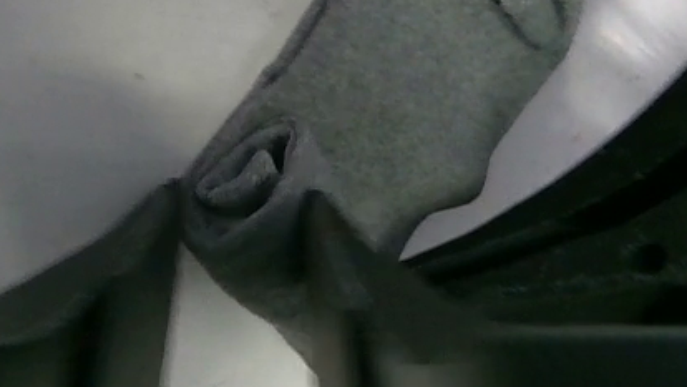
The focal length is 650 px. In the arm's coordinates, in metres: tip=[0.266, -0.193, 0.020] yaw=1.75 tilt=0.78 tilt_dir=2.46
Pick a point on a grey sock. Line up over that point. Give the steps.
Grey sock: at (442, 20)
Where the gripper would land: (242, 201)
Offset right in the picture ≈ 0.069 m
Offset up in the picture ≈ 0.031 m
Picture right, in the arm's axes = (cos(yaw), sin(yaw)) = (cos(1.75), sin(1.75)) = (-0.178, 0.984)
Picture up, in the arm's axes = (-sin(yaw), cos(yaw)) = (-0.984, -0.178)
Move = offset right * picture right + offset up * picture up = 0.069 * (-0.178, 0.984) + 0.031 * (-0.984, -0.178) = (-0.043, 0.062) m
New position = tip + move = (0.266, -0.193) + (-0.043, 0.062) = (0.223, -0.131) m
Distance to move = sqrt((-0.043)^2 + 0.062^2) = 0.075 m
Already lined up (within 0.02 m)? 0.075 >= 0.02, so no
